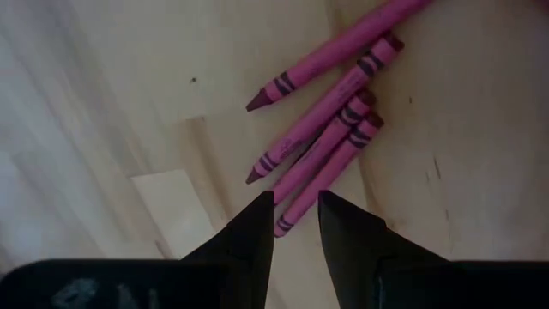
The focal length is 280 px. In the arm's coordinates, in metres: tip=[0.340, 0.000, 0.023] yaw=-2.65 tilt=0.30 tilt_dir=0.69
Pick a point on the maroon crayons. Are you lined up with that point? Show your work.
Maroon crayons: pixel (322, 137)
Where the gripper would land: (312, 180)
Gap right in the image ≈ 0.003 m
Gap up in the image ≈ 0.021 m
Image right, in the arm's axes = (cos(yaw), sin(yaw)) = (cos(-2.65), sin(-2.65)) = (-0.882, -0.472)
Image up, in the arm's axes = (-sin(yaw), cos(yaw)) = (0.472, -0.882)
Move = gap right × image right + gap up × image up = 0.003 × (-0.882, -0.472) + 0.021 × (0.472, -0.882) = (0.007, -0.020) m
Goal = tip + move = (0.340, 0.000) + (0.007, -0.020) = (0.347, -0.020) m
Length of the move = √(0.007² + (-0.020)²) = 0.021 m
Lined up (within 0.02 m)? 0.021 ≥ 0.02, so no
